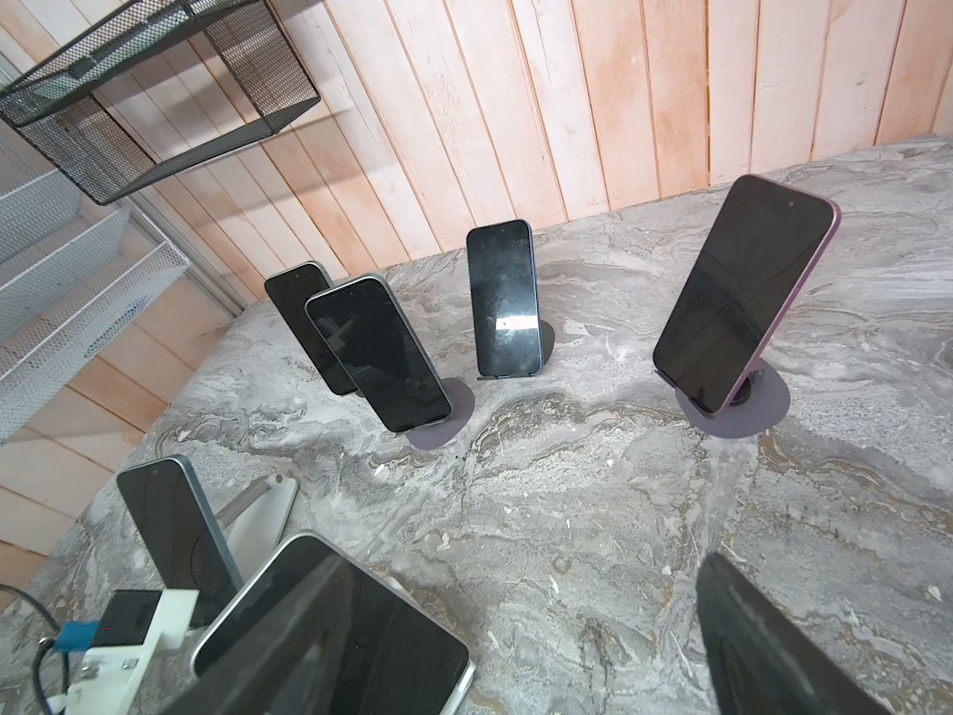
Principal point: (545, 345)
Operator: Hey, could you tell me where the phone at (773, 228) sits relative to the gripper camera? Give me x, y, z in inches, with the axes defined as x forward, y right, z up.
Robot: (9.9, 6.2, 2.7)
